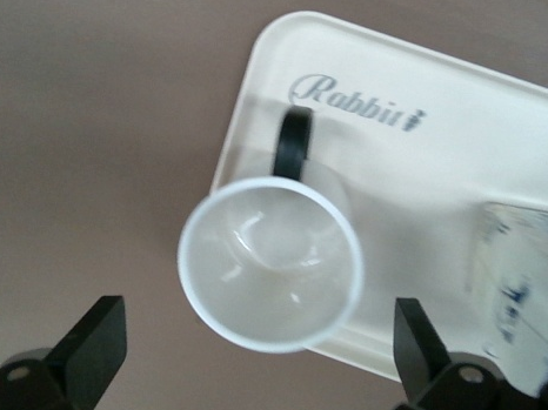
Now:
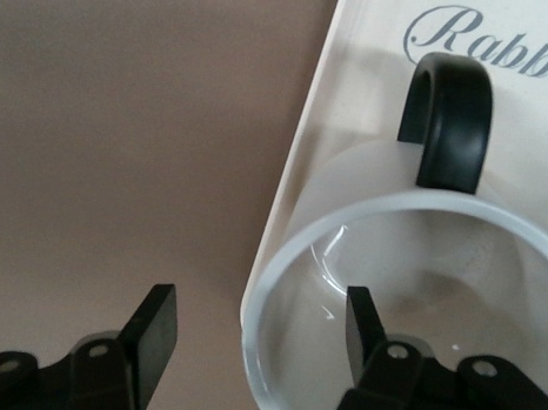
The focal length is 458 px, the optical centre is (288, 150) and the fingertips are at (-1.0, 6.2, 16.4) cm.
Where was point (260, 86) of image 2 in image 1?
[201, 120]
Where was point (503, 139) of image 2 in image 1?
[352, 156]
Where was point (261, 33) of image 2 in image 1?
[202, 88]
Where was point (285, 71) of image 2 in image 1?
[217, 111]
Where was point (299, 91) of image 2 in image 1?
[224, 124]
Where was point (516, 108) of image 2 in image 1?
[358, 136]
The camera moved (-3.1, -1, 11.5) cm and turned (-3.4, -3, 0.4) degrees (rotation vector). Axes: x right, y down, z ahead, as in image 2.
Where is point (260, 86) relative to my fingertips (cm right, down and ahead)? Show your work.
Match in image 1: (201, 120)
Lens distortion: small
Corrected for the turn = (201, 120) rotated by (3.4, 3, -0.4) degrees = (225, 93)
Shift in x = 225 - 260 = -35 px
Pixels from centre = 225 - 288 = -63 px
Depth = (focal length · move right - pixels from centre · move ahead) / shift = (458 · (-3.1) - (-63) · 11.5) / (-35) = (-1419.8 - (-724.5)) / (-35) = -695.3 / (-35) = 19.9 cm
Right of the camera = (x - centre x) · depth / focal length = (260 - 288) · 19.9 / 458 = -1.2 cm
Down from the camera = (y - centre y) · depth / focal length = (86 - 150) · 19.9 / 458 = -2.8 cm
From the fingertips = (right, down, depth) - fingertips = (-1.2, -2.8, 19.9) - (-1.0, 6.2, 16.4) = (-0.2, -9.0, 3.5) cm
Between the fingers? no
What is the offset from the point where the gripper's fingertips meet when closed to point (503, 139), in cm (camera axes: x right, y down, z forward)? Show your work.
Match in image 1: (352, 156)
Lens distortion: small
Corrected for the turn = (352, 156) rotated by (3.4, 3, -0.4) degrees = (377, 128)
Shift in x = 377 - 503 = -126 px
Pixels from centre = 377 - 288 = 89 px
Depth = (focal length · move right - pixels from centre · move ahead) / shift = (458 · (-3.1) - 89 · 11.5) / (-126) = (-1419.8 - 1023.5) / (-126) = -2443.3 / (-126) = 19.4 cm
Right of the camera = (x - centre x) · depth / focal length = (503 - 288) · 19.4 / 458 = 9.1 cm
Down from the camera = (y - centre y) · depth / focal length = (139 - 150) · 19.4 / 458 = -0.5 cm
From the fingertips = (right, down, depth) - fingertips = (9.1, -0.5, 19.4) - (-1.0, 6.2, 16.4) = (10.1, -6.7, 3.0) cm
Between the fingers? no
